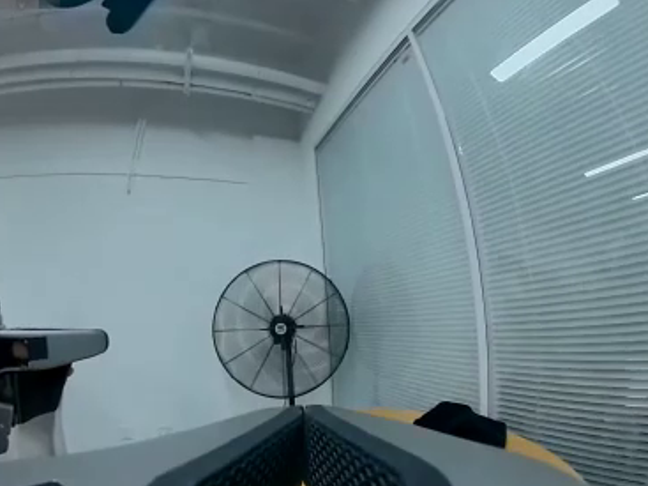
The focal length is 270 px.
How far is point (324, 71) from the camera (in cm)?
190.4
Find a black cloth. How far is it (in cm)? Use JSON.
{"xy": [449, 417], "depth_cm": 56.0}
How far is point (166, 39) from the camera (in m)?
1.425
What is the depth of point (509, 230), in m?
0.713
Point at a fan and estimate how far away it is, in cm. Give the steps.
Position in the image: (281, 320)
Endpoints: (250, 390), (312, 266)
Size in pixels = √((312 − 250)² + (390 − 266)²) = 139 px
True size ≈ 76.2 cm
Depth = focal length × true size / size in pixels = 270 × 76.2 / 139 = 148.0 cm
